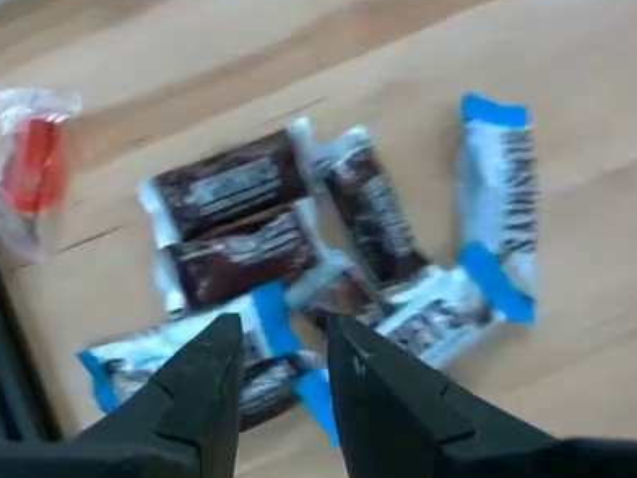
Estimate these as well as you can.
- the point at [501, 428] camera depth (cm): 6.6
- the point at [356, 273] distance from the red-wrapped candy located at [28, 165] (cm): 15.2
- measured distance the point at [501, 428] to the point at [621, 30] (cm): 24.3
- the red-wrapped candy located at [28, 165] distance from lens (cm): 22.0
